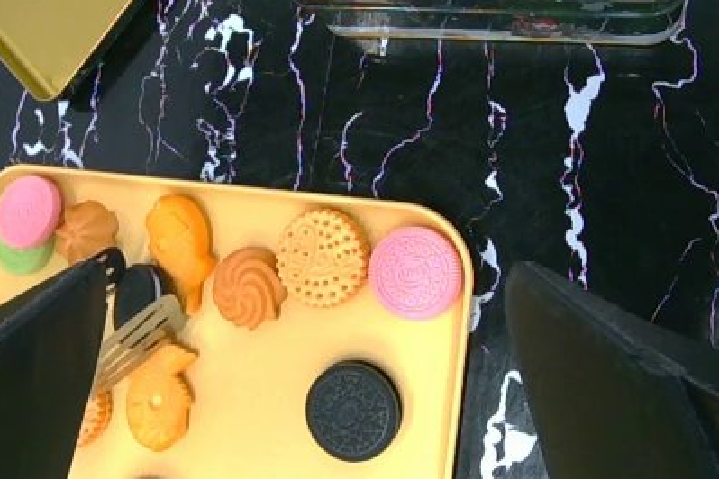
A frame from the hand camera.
### The tray at (251,472) would vanish from the frame earliest under a pan in which direction, left or right?
right

### Ranking the objects by how close they appear to the image's bottom edge, closest first, does the orange cookie at (323,253) rank above the black round cookie at (354,400)?
no

### If the items were listed from top to bottom as they appear in the image, would the black round cookie at (354,400) come before the orange cookie at (323,253)?
no

